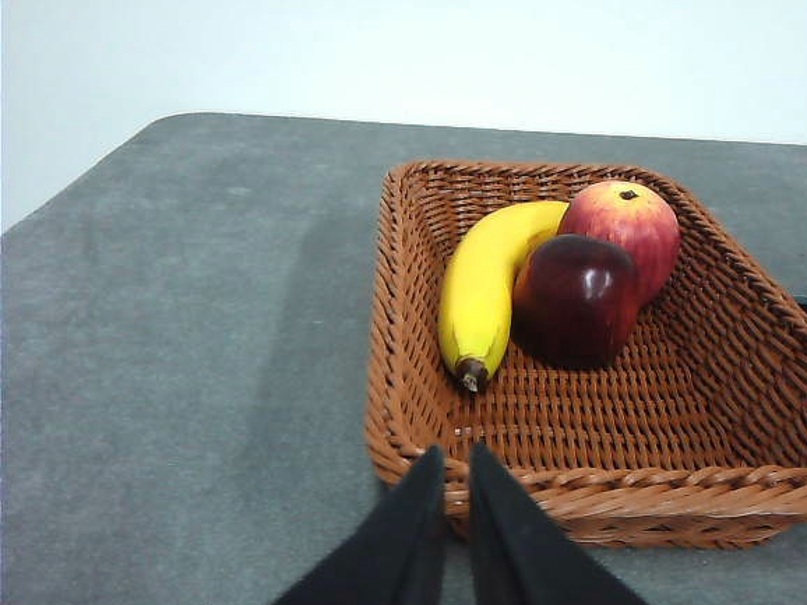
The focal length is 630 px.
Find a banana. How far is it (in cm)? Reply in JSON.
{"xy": [485, 261], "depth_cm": 34.2}
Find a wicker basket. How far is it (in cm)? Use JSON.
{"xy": [733, 428], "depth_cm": 29.2}
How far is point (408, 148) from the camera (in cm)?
65.8
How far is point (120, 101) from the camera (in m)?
0.698
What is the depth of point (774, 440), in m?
0.272
